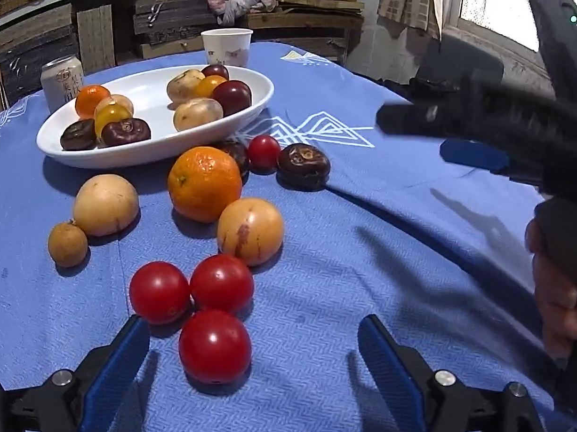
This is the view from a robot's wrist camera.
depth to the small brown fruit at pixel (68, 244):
5.8 inches.
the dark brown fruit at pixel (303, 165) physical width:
1.5 inches.
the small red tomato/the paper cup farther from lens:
The paper cup.
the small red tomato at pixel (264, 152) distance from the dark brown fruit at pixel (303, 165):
1.3 inches.
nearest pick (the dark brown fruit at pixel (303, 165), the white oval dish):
The dark brown fruit.
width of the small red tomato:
1.0 inches.
